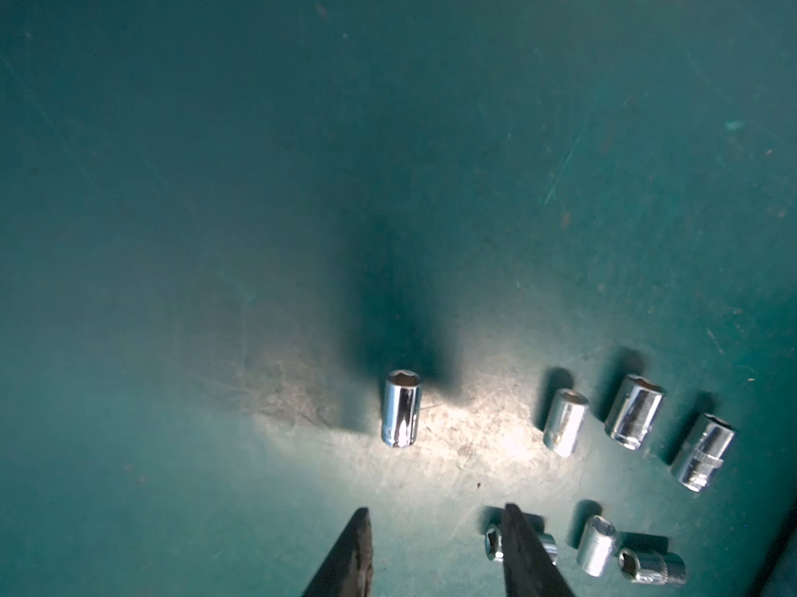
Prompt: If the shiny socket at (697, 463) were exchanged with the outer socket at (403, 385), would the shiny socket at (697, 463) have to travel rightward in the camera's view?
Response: no

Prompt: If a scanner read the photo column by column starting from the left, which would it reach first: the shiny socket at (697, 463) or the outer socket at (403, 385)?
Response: the outer socket

